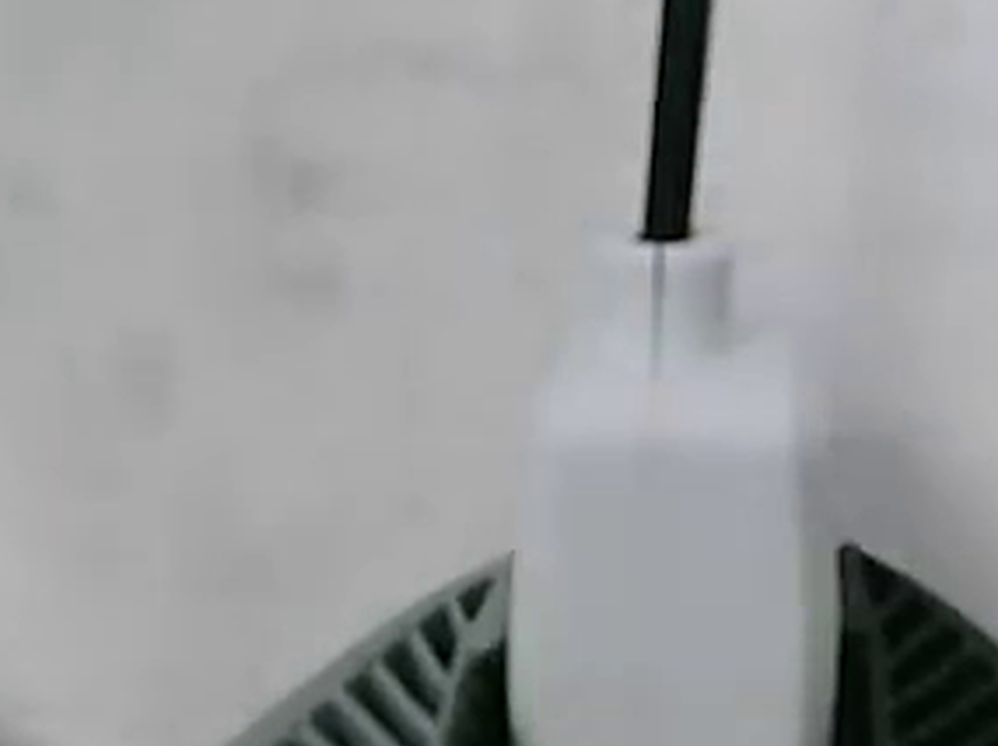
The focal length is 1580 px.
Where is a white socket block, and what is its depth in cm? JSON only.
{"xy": [674, 621], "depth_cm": 10.8}
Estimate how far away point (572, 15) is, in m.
0.137
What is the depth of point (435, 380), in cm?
14.9
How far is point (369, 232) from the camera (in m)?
0.146
